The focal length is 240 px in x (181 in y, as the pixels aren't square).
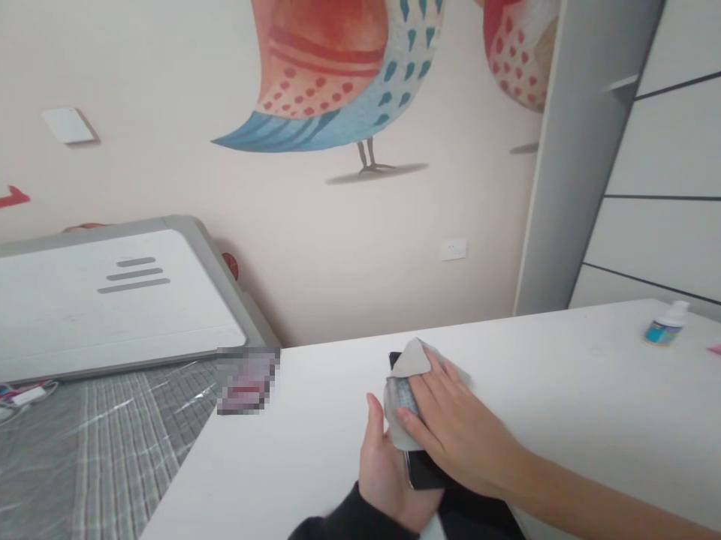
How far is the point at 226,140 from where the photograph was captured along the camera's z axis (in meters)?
0.62

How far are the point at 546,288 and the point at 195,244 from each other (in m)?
1.14

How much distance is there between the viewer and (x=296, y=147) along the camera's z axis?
650 millimetres

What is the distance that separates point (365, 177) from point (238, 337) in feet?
2.49

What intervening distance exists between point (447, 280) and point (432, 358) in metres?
0.66

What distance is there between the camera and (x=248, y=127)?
0.61 metres

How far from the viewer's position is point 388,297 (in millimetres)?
930

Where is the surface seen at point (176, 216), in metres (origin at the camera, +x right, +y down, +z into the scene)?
(-0.472, -0.180, 0.602)

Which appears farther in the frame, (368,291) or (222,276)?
(368,291)

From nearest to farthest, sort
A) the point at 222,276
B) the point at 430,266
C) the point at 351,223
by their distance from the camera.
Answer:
the point at 222,276 < the point at 351,223 < the point at 430,266

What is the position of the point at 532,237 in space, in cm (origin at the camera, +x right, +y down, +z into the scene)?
(57.3, -14.4, 81.2)

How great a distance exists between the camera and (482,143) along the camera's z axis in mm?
686

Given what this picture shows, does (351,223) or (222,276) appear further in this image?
(351,223)

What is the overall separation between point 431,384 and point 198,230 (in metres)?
0.69

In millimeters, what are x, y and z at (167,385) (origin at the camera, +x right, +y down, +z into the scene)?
(-579, 459, 689)

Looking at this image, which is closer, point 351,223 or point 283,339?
point 351,223

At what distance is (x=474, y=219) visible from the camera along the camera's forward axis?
0.81 metres

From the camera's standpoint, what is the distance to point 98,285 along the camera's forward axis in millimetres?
656

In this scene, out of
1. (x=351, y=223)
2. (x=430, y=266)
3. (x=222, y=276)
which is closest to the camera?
(x=222, y=276)

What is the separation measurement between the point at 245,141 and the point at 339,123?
25.3 centimetres

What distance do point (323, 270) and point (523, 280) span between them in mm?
749

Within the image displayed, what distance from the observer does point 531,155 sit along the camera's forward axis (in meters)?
0.71

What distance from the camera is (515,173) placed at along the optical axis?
74.0cm
